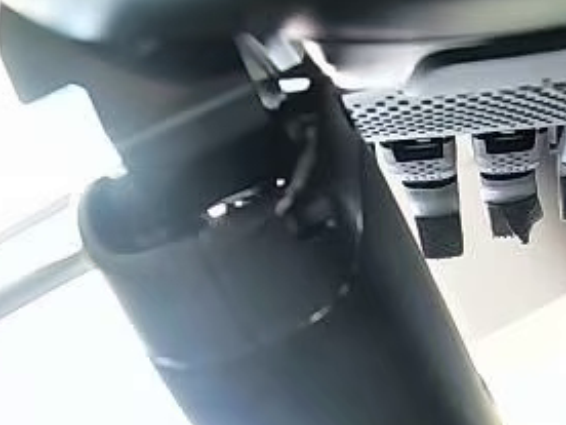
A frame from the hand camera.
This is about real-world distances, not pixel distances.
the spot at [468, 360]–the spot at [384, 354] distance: 1.7 centimetres
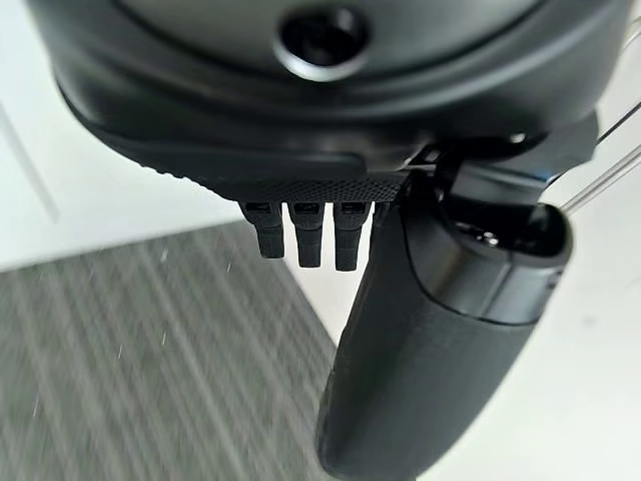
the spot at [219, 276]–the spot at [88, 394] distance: 27.3 centimetres
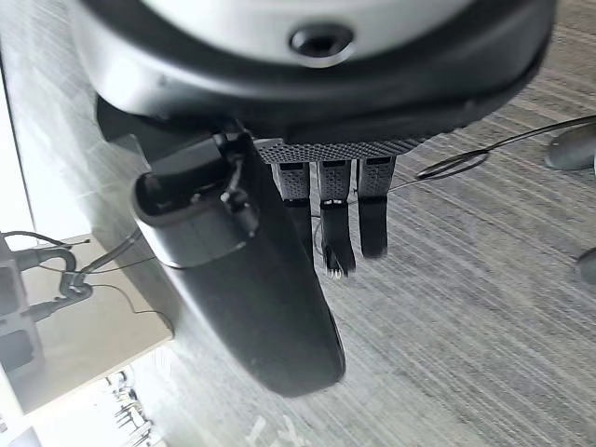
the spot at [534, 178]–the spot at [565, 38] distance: 23.6 centimetres
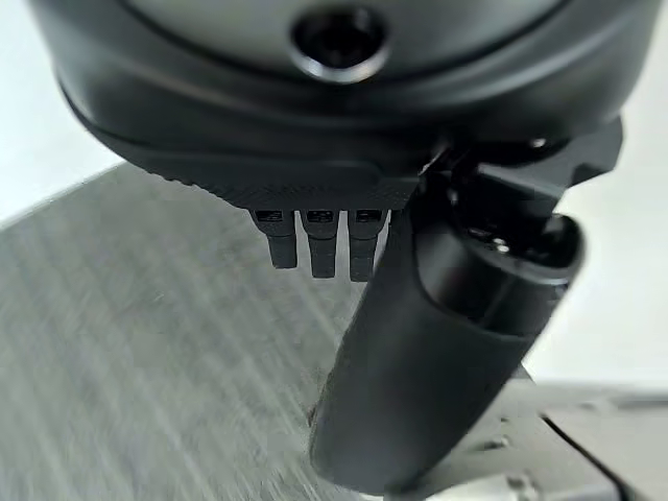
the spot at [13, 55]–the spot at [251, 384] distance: 55.9 centimetres
